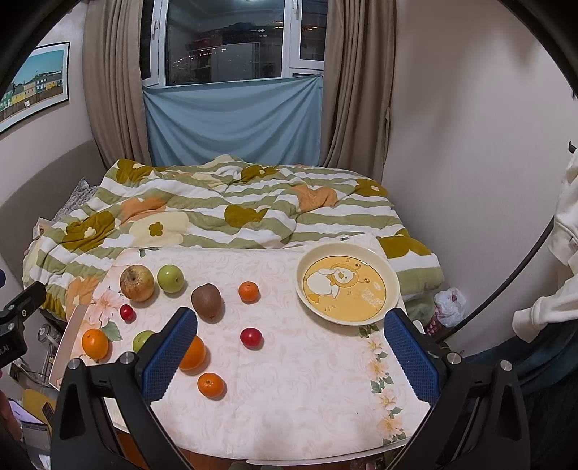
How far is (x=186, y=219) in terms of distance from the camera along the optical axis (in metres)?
0.83

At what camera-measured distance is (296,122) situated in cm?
140.3

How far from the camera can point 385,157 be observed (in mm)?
1300

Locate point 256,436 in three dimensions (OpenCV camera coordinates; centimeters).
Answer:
(-4.4, 24.9, 21.0)

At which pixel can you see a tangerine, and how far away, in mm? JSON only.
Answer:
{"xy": [210, 385], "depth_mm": 242}

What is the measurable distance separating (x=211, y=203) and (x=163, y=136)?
38.92 inches

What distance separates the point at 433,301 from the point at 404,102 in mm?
1085

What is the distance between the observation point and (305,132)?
145.7cm

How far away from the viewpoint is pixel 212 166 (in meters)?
1.25

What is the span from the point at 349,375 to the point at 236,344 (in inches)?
7.10

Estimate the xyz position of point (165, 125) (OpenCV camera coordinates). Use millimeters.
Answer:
(-927, -908, 1292)

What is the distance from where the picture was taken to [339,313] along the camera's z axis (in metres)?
0.36

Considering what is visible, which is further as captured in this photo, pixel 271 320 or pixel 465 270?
pixel 465 270

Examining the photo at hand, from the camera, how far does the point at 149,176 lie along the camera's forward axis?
0.94 metres

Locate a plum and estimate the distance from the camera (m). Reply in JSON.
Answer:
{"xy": [251, 337], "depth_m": 0.307}

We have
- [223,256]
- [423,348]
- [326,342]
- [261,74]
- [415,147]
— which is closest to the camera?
[423,348]

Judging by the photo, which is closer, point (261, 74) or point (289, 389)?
point (289, 389)

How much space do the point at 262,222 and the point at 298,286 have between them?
0.44 meters

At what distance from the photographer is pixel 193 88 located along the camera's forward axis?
45.21 inches
